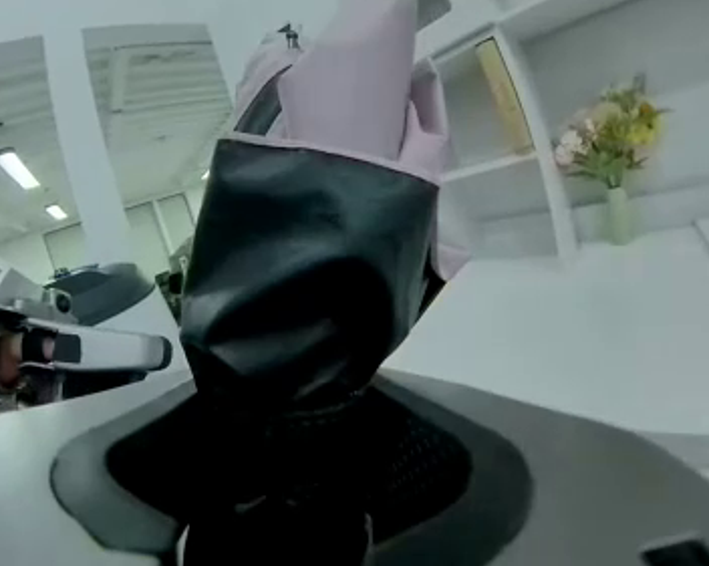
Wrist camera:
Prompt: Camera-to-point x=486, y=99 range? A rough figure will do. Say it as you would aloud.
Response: seventy-five centimetres

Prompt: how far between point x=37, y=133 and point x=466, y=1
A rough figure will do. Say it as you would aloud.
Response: three hundred forty-two centimetres

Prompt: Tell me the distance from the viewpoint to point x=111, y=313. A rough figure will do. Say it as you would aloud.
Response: fifty-nine centimetres

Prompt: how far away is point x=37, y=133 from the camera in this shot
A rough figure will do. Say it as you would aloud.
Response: one hundred sixty centimetres

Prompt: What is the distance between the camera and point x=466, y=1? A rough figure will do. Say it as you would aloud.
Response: forty-six centimetres

